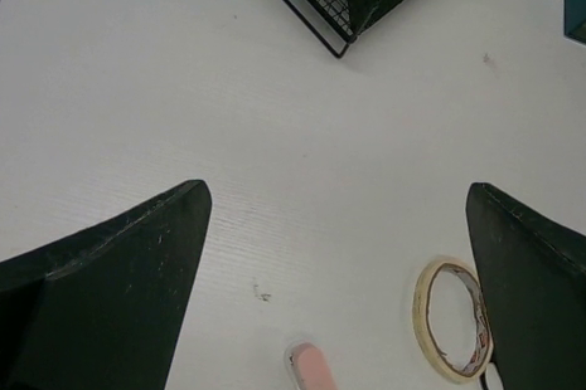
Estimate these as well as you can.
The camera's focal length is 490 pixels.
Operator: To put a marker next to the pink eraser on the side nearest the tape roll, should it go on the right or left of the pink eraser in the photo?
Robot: right
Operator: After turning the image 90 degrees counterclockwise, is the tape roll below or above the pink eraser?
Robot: above
